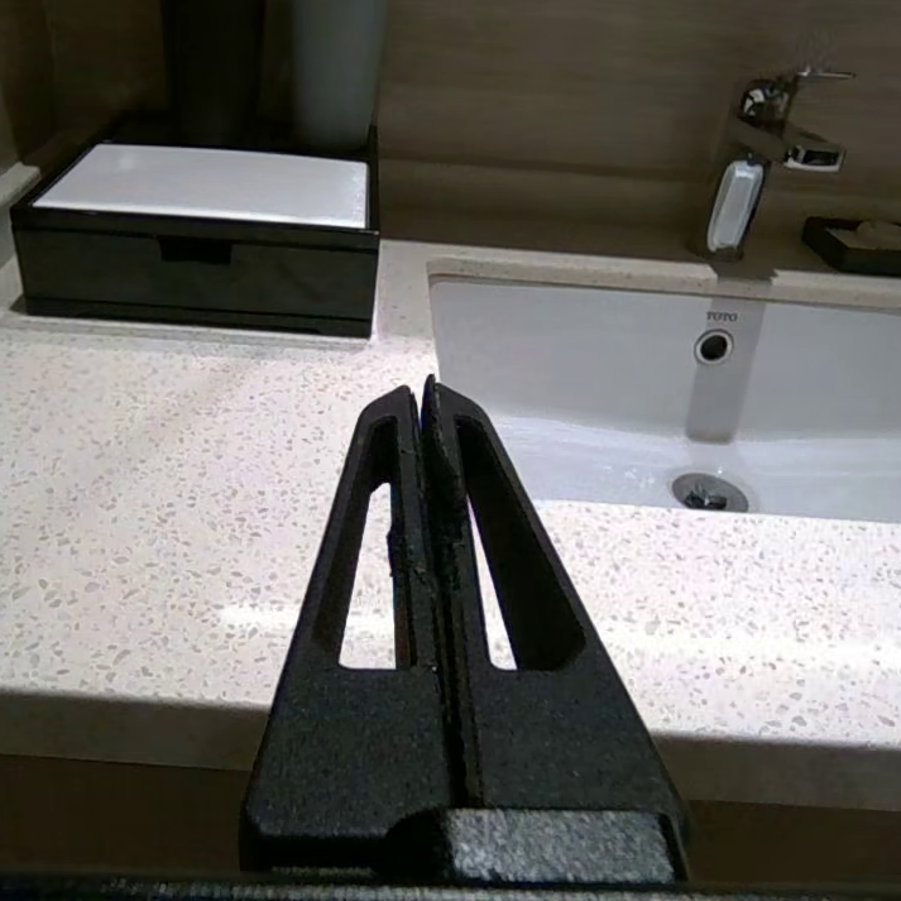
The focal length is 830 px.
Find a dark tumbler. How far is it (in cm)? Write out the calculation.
Location: (219, 58)
Endpoints: (167, 68), (260, 68)
Apparent span = 260 - 167 = 93 px
Real span: about 6.7 cm
Distance from the camera = focal length * real span / apparent span = 830 * 6.7 / 93 = 59.8 cm
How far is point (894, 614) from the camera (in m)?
0.34
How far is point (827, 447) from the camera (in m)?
0.69
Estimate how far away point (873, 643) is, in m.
0.32
